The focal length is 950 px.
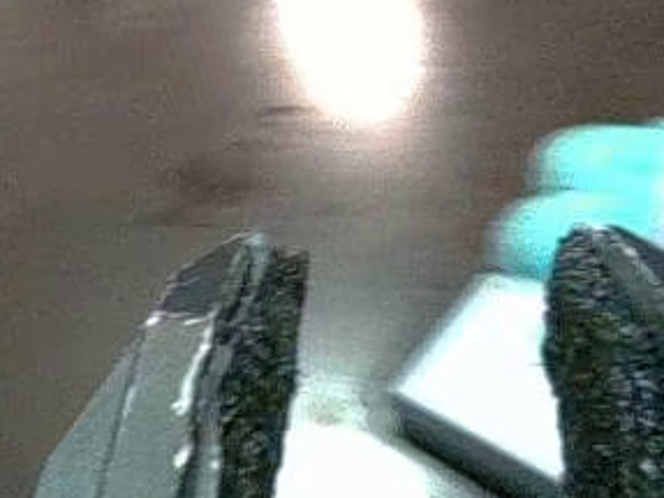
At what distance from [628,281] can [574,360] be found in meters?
0.014

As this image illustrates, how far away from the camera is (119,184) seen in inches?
13.32

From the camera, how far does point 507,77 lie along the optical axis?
1.104ft

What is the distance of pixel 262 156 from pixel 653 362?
10.18 inches

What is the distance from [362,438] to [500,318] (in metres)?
0.047

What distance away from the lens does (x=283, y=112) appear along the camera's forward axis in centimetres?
34.9

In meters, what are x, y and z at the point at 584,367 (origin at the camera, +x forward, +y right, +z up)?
(0.100, 0.026, -0.012)

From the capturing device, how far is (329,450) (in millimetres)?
244

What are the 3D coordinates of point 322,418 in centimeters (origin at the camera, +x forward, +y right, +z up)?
(25.1, -0.3, -4.3)

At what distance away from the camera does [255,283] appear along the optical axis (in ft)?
0.312

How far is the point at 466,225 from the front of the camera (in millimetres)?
288

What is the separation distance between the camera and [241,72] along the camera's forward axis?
373 millimetres

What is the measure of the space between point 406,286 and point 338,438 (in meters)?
0.052

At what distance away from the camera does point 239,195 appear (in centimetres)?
32.1

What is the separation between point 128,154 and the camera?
0.350 meters

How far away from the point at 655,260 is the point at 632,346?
1.1 centimetres

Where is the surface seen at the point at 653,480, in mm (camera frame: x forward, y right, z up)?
(78, 26, -18)

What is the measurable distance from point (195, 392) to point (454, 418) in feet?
0.527
